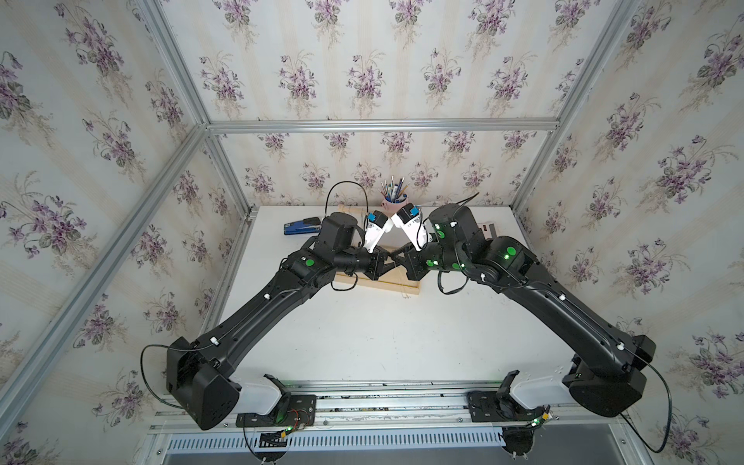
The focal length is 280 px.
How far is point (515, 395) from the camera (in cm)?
62.9
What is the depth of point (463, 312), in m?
0.919
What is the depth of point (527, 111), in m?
0.964
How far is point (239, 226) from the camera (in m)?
1.209
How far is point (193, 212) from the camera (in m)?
0.923
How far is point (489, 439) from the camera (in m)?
0.713
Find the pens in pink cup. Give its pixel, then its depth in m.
(394, 193), 1.137 m
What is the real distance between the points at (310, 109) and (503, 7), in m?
0.617
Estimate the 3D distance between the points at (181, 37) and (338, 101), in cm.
45.1
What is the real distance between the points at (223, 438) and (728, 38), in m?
1.391
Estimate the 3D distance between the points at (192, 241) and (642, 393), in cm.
110.0
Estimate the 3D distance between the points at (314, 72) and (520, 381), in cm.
99.3
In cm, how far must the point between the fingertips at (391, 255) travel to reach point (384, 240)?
5.1
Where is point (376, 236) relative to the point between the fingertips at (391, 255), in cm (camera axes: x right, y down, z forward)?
-3.5, -4.6, -3.2
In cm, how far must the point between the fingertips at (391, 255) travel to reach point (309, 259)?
20.4
